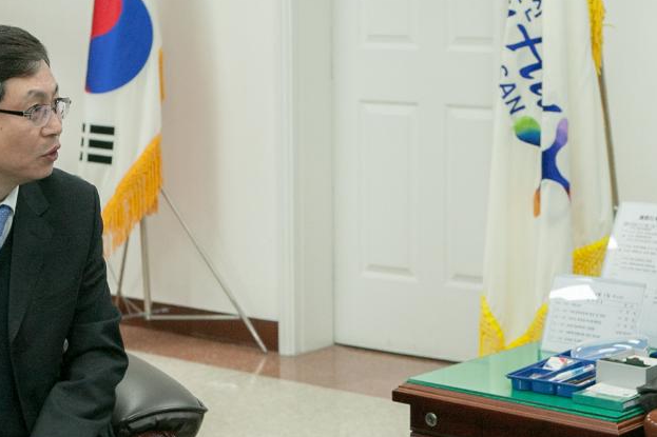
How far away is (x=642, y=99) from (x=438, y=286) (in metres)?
1.10

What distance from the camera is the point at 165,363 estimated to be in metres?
5.42

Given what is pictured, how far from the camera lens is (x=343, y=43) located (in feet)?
18.0

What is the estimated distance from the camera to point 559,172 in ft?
14.1

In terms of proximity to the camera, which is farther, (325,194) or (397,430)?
(325,194)

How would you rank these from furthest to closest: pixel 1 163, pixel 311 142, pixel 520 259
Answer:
1. pixel 311 142
2. pixel 520 259
3. pixel 1 163

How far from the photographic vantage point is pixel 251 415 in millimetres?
4751

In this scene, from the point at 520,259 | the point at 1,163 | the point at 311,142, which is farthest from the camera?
the point at 311,142

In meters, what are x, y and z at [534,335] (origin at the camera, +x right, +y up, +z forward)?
(0.60, -0.34, 4.35)

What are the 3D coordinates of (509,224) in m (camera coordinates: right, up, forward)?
(0.54, -0.02, 4.43)

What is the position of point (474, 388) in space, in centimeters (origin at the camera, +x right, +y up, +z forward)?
(31, -36, 313)

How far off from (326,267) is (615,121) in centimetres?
138

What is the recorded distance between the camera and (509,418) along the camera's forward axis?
119 inches

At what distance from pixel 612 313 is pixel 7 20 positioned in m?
4.03

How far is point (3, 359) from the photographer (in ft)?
8.86

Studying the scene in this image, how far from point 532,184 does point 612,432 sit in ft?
5.27

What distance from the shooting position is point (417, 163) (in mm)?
5295

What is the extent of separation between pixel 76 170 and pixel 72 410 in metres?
3.49

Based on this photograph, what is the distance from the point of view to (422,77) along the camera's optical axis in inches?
206

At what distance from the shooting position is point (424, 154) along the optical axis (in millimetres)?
5266

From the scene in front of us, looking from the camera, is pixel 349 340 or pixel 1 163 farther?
pixel 349 340

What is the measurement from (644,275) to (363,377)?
78.1 inches
